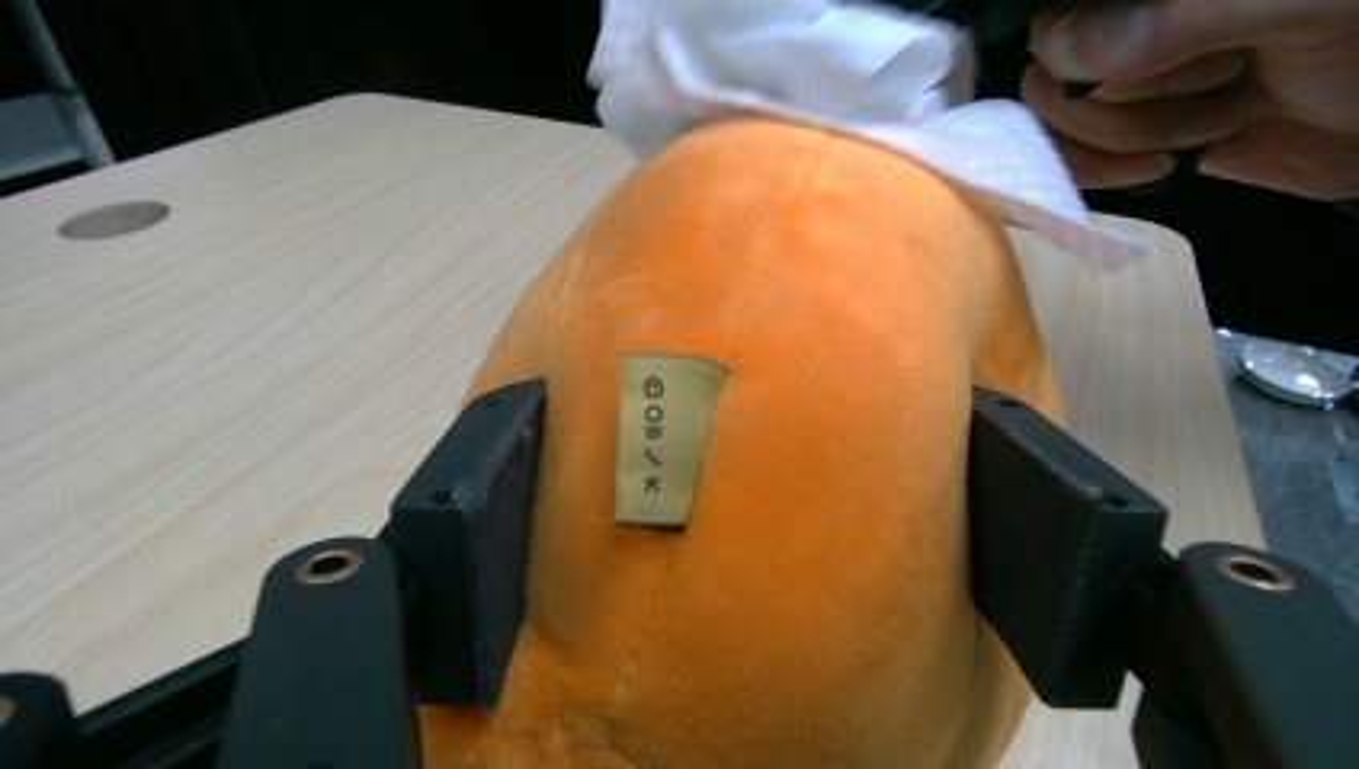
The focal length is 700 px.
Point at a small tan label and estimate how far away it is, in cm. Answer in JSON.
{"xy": [668, 437], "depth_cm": 7.6}
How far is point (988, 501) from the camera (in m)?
0.08
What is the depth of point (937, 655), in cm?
7.5
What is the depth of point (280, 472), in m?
0.22
